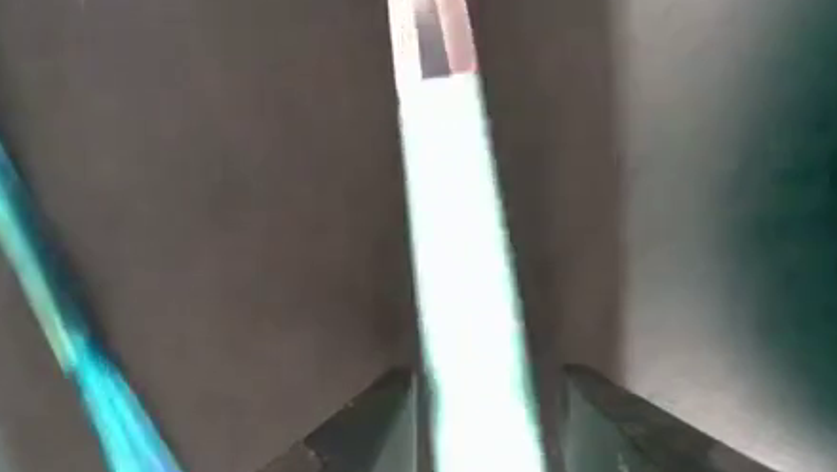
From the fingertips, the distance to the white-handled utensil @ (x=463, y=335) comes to 0.012 m.
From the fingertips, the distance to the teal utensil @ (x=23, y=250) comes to 0.087 m.
